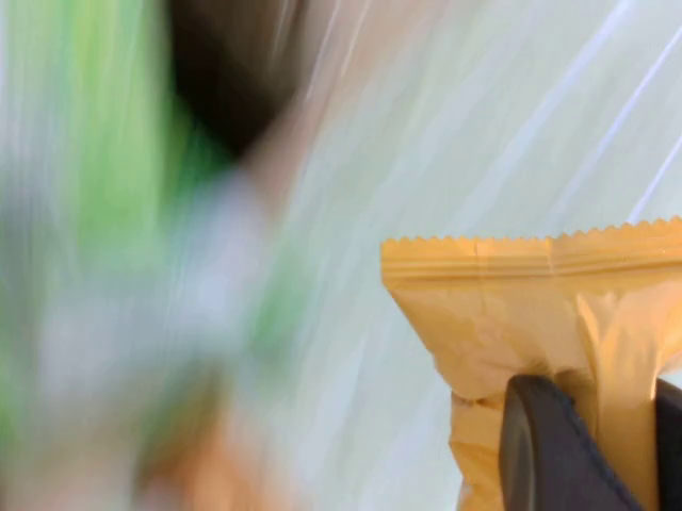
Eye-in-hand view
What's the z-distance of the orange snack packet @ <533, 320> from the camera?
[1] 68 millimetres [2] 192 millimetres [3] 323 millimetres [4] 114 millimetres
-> [4] 114 millimetres
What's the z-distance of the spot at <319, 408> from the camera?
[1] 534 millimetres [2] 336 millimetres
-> [2] 336 millimetres
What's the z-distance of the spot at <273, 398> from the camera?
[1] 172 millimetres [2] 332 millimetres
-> [2] 332 millimetres
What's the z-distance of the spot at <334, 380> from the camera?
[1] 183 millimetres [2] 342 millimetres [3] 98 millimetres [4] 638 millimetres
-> [2] 342 millimetres
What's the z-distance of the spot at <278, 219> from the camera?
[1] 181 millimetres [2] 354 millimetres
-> [2] 354 millimetres
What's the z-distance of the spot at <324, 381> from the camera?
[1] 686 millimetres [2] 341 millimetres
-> [2] 341 millimetres
